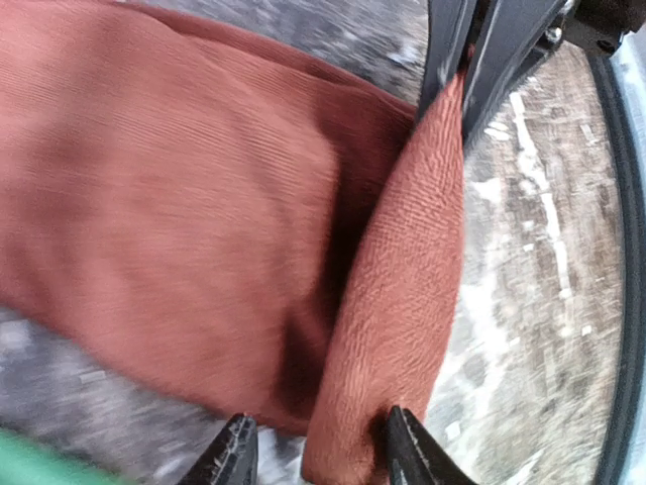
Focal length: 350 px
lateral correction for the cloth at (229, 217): Left by 3 centimetres.
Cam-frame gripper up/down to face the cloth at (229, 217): Up.
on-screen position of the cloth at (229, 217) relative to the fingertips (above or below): Above.
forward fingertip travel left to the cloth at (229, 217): 4 centimetres.
